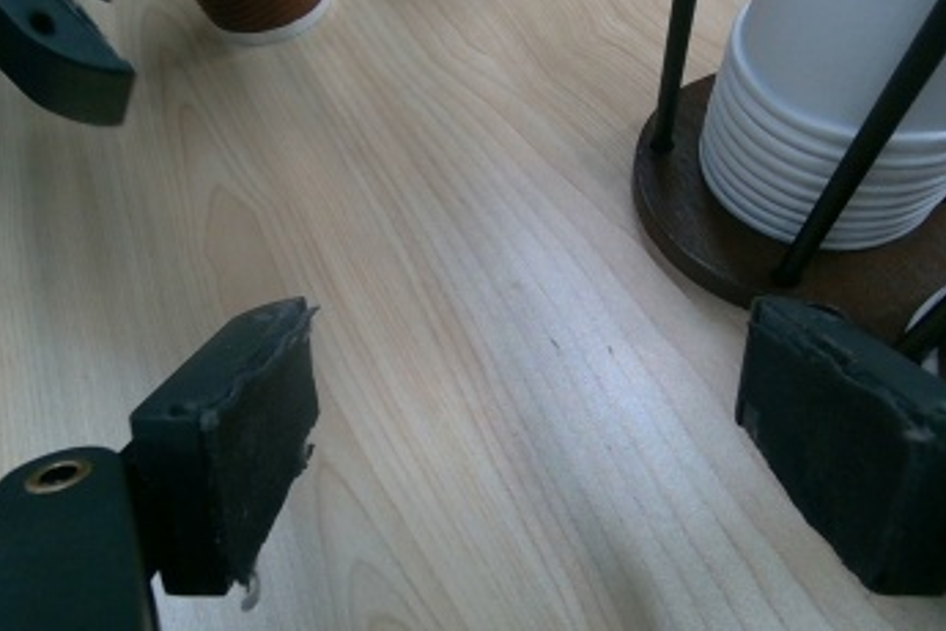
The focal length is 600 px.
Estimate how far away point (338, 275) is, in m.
0.21
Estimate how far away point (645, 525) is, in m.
0.16
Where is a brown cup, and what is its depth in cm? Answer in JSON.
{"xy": [256, 4], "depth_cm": 27.2}
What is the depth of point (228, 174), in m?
0.24
